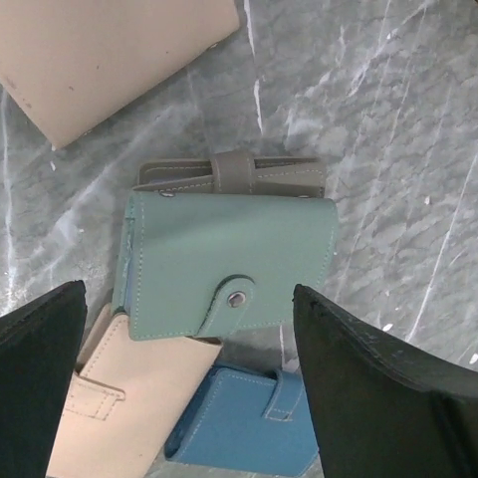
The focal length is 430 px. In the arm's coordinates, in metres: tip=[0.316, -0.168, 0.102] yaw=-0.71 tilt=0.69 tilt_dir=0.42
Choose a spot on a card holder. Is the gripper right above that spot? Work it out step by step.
Card holder: at (232, 258)
Where the gripper would land: (156, 252)
Error right in the image ≈ 0.038 m
Error up in the image ≈ -0.007 m
Image right, in the arm's axes = (cos(yaw), sin(yaw)) = (cos(-0.71), sin(-0.71)) = (0.758, -0.652)
Image up, in the arm's axes = (-sin(yaw), cos(yaw)) = (0.652, 0.758)
Move = error right × image right + error up × image up = 0.038 × (0.758, -0.652) + (-0.007) × (0.652, 0.758) = (0.024, -0.030) m
Target = tip + move = (0.316, -0.168) + (0.024, -0.030) = (0.340, -0.198) m
Length of the move = √(0.024² + (-0.030)²) = 0.038 m
Lined up (within 0.02 m)? 0.038 ≥ 0.02, so no
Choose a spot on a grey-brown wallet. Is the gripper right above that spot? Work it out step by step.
Grey-brown wallet: at (232, 174)
Where the gripper would land: (156, 252)
Error right in the image ≈ 0.041 m
Error up in the image ≈ 0.032 m
Image right, in the arm's axes = (cos(yaw), sin(yaw)) = (cos(-0.71), sin(-0.71)) = (0.758, -0.652)
Image up, in the arm's axes = (-sin(yaw), cos(yaw)) = (0.652, 0.758)
Move = error right × image right + error up × image up = 0.041 × (0.758, -0.652) + 0.032 × (0.652, 0.758) = (0.052, -0.002) m
Target = tip + move = (0.316, -0.168) + (0.052, -0.002) = (0.368, -0.170) m
Length of the move = √(0.052² + (-0.002)²) = 0.052 m
Lined up (within 0.02 m)? 0.052 ≥ 0.02, so no
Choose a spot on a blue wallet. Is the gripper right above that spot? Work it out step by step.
Blue wallet: at (242, 429)
Where the gripper would land: (156, 252)
Error right in the image ≈ 0.058 m
Error up in the image ≈ -0.130 m
Image right, in the arm's axes = (cos(yaw), sin(yaw)) = (cos(-0.71), sin(-0.71)) = (0.758, -0.652)
Image up, in the arm's axes = (-sin(yaw), cos(yaw)) = (0.652, 0.758)
Move = error right × image right + error up × image up = 0.058 × (0.758, -0.652) + (-0.130) × (0.652, 0.758) = (-0.041, -0.136) m
Target = tip + move = (0.316, -0.168) + (-0.041, -0.136) = (0.275, -0.304) m
Length of the move = √((-0.041)² + (-0.136)²) = 0.142 m
Lined up (within 0.02 m)? 0.142 ≥ 0.02, so no
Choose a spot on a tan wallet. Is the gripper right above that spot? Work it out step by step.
Tan wallet: at (132, 389)
Where the gripper would land: (156, 252)
Error right in the image ≈ -0.010 m
Error up in the image ≈ -0.085 m
Image right, in the arm's axes = (cos(yaw), sin(yaw)) = (cos(-0.71), sin(-0.71)) = (0.758, -0.652)
Image up, in the arm's axes = (-sin(yaw), cos(yaw)) = (0.652, 0.758)
Move = error right × image right + error up × image up = -0.010 × (0.758, -0.652) + (-0.085) × (0.652, 0.758) = (-0.063, -0.058) m
Target = tip + move = (0.316, -0.168) + (-0.063, -0.058) = (0.253, -0.226) m
Length of the move = √((-0.063)² + (-0.058)²) = 0.086 m
Lined up (within 0.02 m)? 0.086 ≥ 0.02, so no
